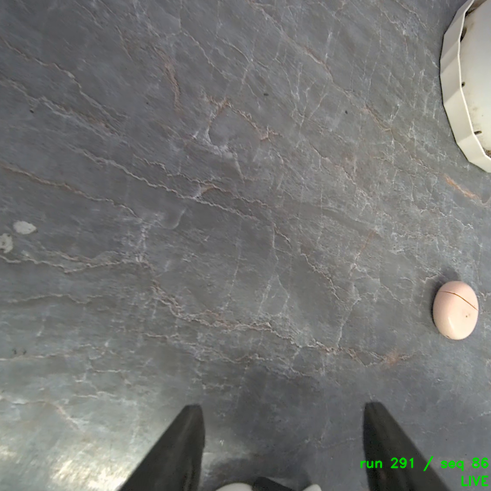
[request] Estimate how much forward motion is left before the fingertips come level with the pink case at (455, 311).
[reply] 5.8 inches
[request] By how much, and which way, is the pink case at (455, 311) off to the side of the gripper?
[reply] Right 6.3 inches
